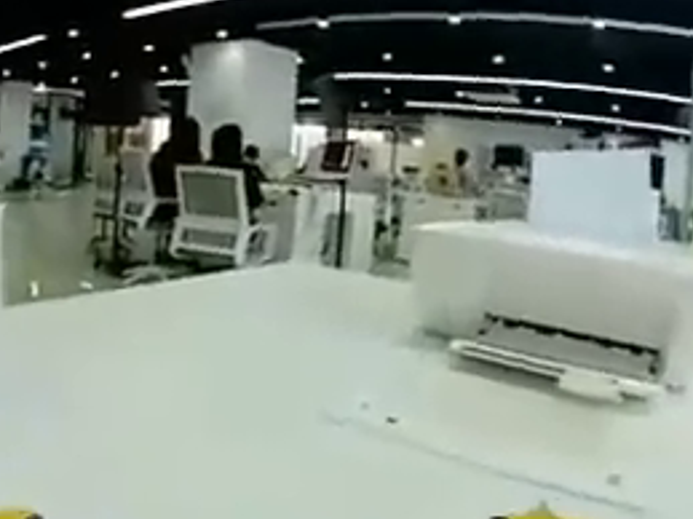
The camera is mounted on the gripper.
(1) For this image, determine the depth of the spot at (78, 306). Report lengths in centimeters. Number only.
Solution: 69.3
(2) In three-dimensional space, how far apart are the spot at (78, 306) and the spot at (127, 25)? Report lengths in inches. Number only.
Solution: 195.1
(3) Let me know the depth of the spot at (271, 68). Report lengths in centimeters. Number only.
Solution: 500.0
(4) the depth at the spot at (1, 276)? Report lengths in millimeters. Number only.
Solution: 1871
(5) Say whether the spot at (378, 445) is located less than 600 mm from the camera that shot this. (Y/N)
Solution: Y
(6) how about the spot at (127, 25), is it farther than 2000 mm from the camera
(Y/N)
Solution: Y
